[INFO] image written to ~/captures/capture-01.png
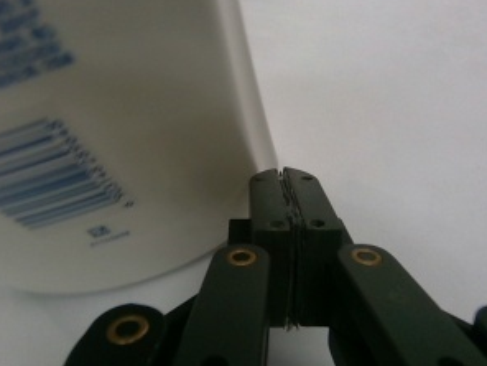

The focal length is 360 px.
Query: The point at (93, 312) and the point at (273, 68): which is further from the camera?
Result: point at (273, 68)
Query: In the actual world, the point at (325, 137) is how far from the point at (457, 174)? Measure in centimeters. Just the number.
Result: 4.9
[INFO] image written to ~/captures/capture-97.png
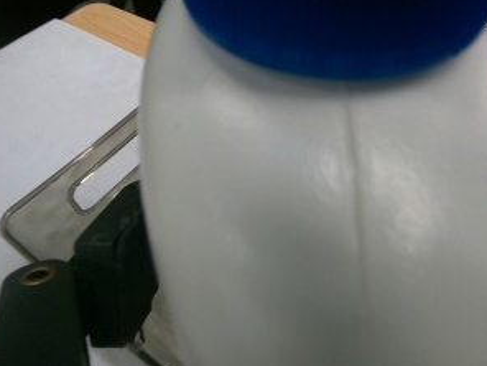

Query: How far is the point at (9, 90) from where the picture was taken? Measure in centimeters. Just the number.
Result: 34.8
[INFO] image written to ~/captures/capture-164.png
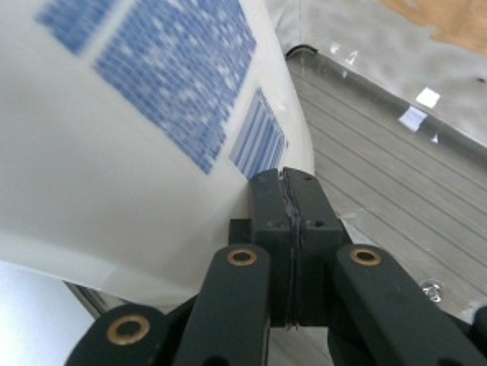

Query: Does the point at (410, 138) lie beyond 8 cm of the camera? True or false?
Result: true
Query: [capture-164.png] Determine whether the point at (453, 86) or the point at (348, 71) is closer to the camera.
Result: point at (453, 86)
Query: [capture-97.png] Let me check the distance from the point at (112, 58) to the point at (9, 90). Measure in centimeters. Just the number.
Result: 10.3
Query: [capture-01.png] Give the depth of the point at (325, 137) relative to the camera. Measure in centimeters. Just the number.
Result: 13.8
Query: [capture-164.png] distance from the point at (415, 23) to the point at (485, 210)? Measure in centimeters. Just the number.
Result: 8.6
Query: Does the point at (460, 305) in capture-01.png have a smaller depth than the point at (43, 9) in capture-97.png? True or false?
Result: true
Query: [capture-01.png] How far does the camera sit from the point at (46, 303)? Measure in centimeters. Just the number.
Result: 12.1
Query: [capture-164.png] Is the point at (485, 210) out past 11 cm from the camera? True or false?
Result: true
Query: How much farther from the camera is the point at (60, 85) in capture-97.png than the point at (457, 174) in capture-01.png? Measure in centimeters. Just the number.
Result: 22.6
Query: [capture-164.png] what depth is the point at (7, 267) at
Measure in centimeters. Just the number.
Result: 18.3
